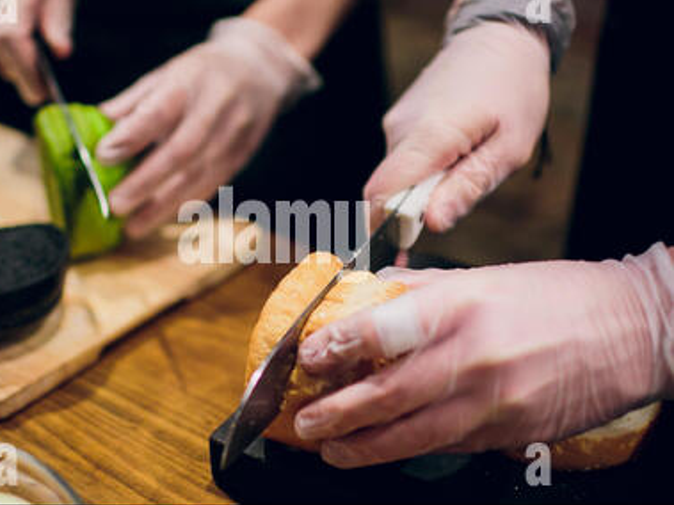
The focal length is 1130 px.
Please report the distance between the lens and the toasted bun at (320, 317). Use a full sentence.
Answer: The distance between the lens and the toasted bun at (320, 317) is 56.7 centimetres.
